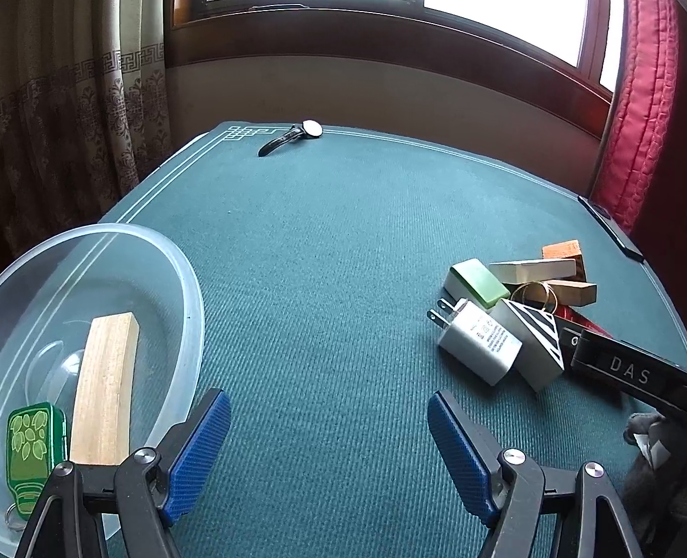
[INFO] the bowl near (x=186, y=290) camera depth: 5.6 inches.
[INFO] spatial distance the spot at pixel (x=485, y=248) to the bowl near (x=186, y=290): 9.4 inches.
[INFO] the spot at pixel (x=576, y=298)–the spot at pixel (x=552, y=307) distance: 0.7 inches.
